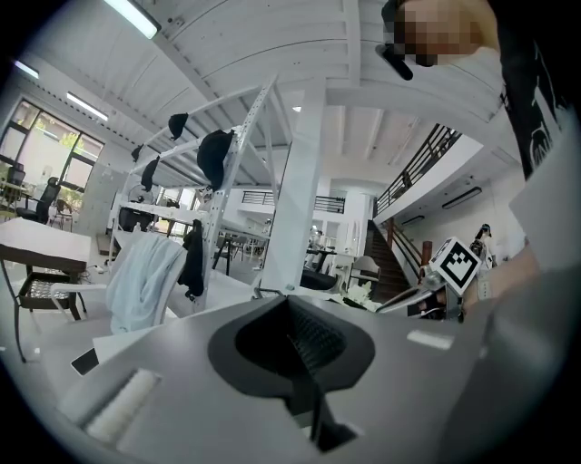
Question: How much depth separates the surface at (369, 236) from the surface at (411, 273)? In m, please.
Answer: Around 0.38m.

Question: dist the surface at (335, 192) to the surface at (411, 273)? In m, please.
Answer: Around 4.67m.

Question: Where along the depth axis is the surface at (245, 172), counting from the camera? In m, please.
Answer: Around 0.96m.

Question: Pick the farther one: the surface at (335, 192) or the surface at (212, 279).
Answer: The surface at (335, 192).

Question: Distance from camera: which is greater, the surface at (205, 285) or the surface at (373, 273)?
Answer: The surface at (373, 273).

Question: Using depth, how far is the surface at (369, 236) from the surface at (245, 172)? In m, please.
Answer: Around 2.59m.

